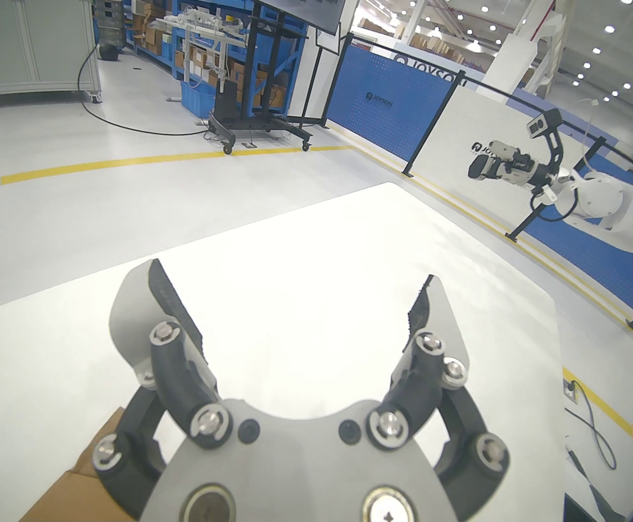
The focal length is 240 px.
From the viewpoint of this photo, the point at (119, 219) is 1.14 m away.
From the lens, the point at (483, 195) is about 2.58 m away.
Along the camera's viewing axis, the point at (77, 155) is 1.41 m out.
The range from the camera to the point at (203, 108) is 2.40 m.
Between the point at (356, 72) and the point at (185, 133), the nearer to the camera turns out to be the point at (185, 133).
The image puts the point at (480, 352) at a depth of 0.38 m.
The point at (480, 352) and the point at (356, 72) sit about 3.77 m from each other.
